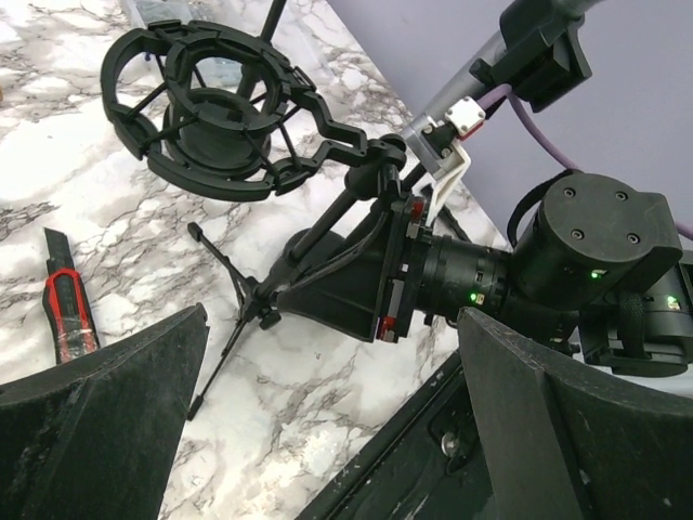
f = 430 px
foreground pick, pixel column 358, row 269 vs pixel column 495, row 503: Pixel column 358, row 269.
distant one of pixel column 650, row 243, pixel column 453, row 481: Pixel column 453, row 481.
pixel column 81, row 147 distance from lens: 0.443 m.
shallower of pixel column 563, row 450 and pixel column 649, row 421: Pixel column 649, row 421.
